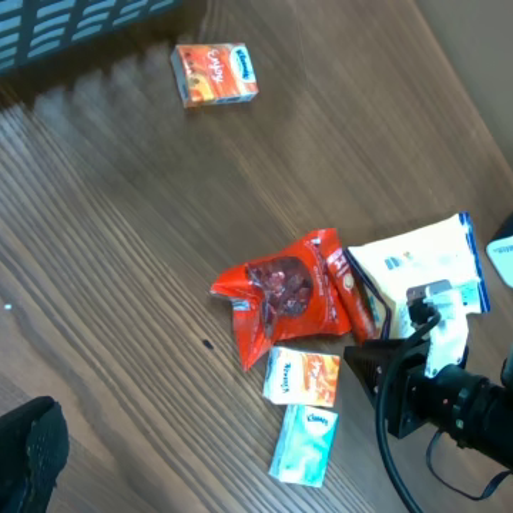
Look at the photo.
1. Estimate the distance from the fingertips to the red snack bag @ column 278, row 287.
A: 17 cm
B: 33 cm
B: 33 cm
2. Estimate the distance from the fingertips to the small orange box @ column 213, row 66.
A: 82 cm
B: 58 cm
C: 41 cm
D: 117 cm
C: 41 cm
